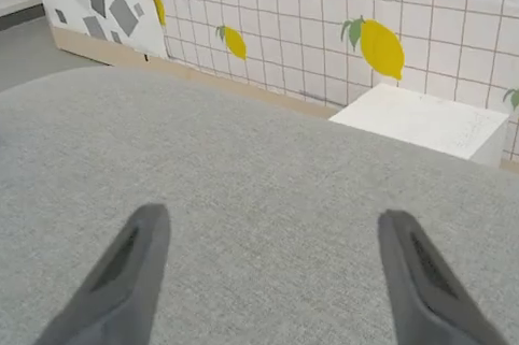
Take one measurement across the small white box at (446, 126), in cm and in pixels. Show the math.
Real span: about 23.0 cm
Edges: (350, 103), (504, 141)
Apparent span = sqrt((504 - 350)^2 + (141 - 103)^2) = 159 px
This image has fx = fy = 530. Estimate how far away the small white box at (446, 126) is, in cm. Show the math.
Depth = focal length * real span / apparent span = 530 * 23.0 / 159 = 76.7 cm
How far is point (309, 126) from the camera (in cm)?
35.7
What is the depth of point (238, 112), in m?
0.389
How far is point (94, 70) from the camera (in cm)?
53.1
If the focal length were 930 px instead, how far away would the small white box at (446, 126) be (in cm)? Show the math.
Depth = focal length * real span / apparent span = 930 * 23.0 / 159 = 134.5 cm
